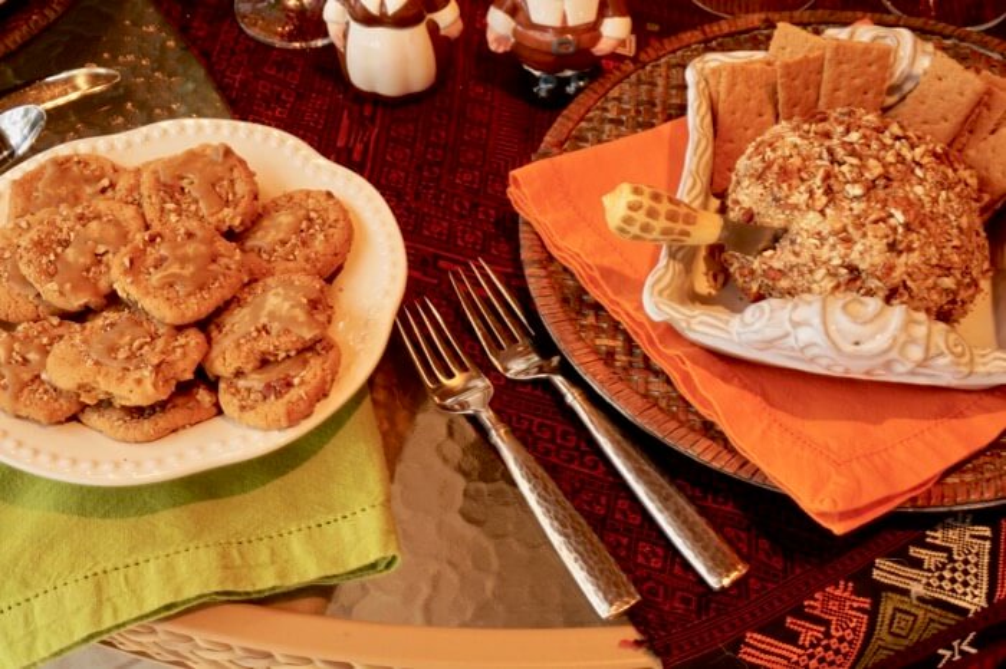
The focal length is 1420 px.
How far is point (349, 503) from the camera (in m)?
0.589
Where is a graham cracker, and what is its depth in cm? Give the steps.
Pixel: (742, 114)
Edges: (716, 193), (759, 59)
Size in the image = √((759 - 716)² + (193 - 59)²) = 141 px
Actual size ≈ 6.3 cm
Distance = focal length · actual size / size in the image = 1420 · 6.3 / 141 = 63.4 cm
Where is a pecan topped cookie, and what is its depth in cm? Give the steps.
Pixel: (125, 358)
Edges: (46, 365), (204, 352)
Size in the image = √((204 - 46)² + (365 - 352)²) = 159 px
Actual size ≈ 6.2 cm
Distance = focal length · actual size / size in the image = 1420 · 6.2 / 159 = 55.4 cm
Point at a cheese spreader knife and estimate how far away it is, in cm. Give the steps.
Pixel: (679, 221)
Edges: (602, 203), (773, 243)
Size in the image = √((773 - 602)² + (243 - 203)²) = 176 px
Actual size ≈ 6.9 cm
Distance = focal length · actual size / size in the image = 1420 · 6.9 / 176 = 55.7 cm
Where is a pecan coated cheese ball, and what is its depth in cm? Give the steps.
Pixel: (860, 214)
Edges: (733, 180), (986, 249)
Size in the image = √((986 - 733)² + (249 - 180)²) = 262 px
Actual size ≈ 10.9 cm
Distance = focal length · actual size / size in the image = 1420 · 10.9 / 262 = 59.1 cm
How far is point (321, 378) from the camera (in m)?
0.576
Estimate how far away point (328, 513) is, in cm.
58.8
